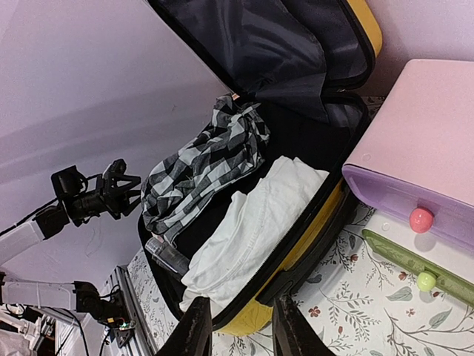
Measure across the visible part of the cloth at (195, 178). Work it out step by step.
Physical size ≈ 30.4 cm
Edges: (149, 229), (256, 112)
Apparent size = √((256 − 149)² + (229 − 112)²) = 159 px
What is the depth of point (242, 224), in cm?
29.8
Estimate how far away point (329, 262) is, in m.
0.341
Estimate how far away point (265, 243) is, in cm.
28.0
